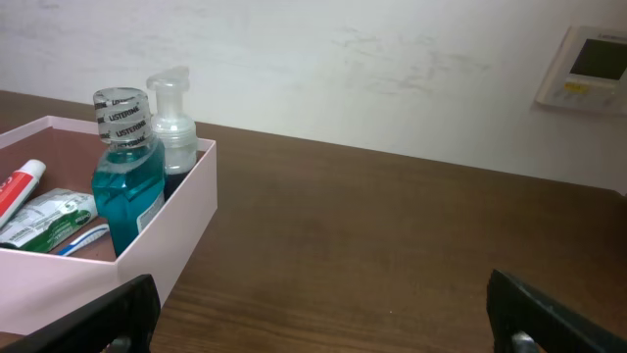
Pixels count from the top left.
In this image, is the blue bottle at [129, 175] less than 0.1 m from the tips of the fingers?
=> No
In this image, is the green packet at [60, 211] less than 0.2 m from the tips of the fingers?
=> No
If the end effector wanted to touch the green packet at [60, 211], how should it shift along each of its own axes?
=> 0.249 m left / 0.091 m down / 0.195 m forward
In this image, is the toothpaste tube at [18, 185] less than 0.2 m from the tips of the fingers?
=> No
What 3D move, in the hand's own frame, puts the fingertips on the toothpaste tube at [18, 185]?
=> 0.274 m left / 0.060 m down / 0.190 m forward
